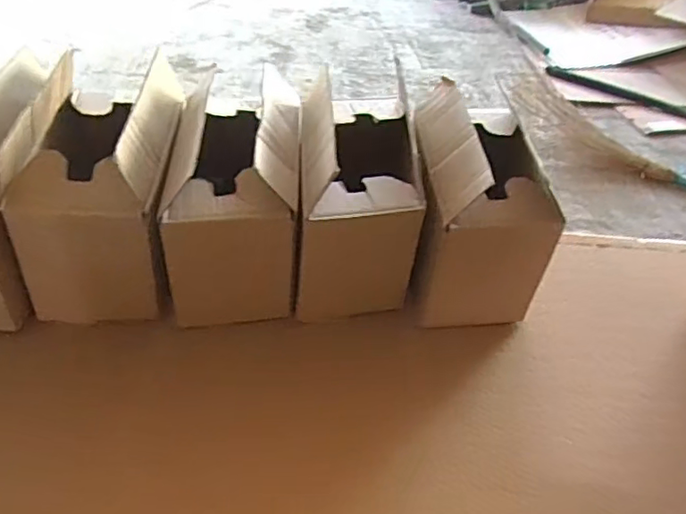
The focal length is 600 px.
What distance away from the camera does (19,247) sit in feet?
1.91

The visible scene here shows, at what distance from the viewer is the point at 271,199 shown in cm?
60.3

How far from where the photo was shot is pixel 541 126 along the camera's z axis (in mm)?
2475

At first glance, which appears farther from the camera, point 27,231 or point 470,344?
point 470,344

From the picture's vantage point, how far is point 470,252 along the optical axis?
0.63 meters

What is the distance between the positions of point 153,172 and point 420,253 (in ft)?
0.97

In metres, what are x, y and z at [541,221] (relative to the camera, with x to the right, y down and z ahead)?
(0.209, -0.037, 0.632)

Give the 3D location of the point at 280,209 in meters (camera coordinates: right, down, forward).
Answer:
(-0.063, -0.048, 0.601)

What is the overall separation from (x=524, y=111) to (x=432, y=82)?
0.50 meters

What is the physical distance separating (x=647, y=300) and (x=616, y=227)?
1.53m

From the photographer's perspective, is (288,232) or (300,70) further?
(300,70)

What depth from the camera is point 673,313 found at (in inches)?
30.91

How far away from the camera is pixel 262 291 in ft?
2.17

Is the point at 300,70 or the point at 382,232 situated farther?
the point at 300,70

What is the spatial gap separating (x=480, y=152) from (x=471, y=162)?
0.047ft

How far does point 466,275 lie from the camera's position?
66.1 centimetres

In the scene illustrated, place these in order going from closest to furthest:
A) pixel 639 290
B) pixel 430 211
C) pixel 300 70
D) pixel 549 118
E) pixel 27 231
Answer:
pixel 27 231 < pixel 430 211 < pixel 639 290 < pixel 549 118 < pixel 300 70

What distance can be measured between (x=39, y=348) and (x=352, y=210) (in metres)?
0.36

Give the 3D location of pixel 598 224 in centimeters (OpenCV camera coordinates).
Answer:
(95.3, -12.2, 224.9)

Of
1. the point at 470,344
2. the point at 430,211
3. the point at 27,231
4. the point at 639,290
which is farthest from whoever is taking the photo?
the point at 639,290

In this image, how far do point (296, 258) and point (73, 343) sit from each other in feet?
0.85

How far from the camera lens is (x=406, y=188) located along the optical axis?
64.6 centimetres

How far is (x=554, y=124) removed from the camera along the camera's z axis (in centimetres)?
248.2
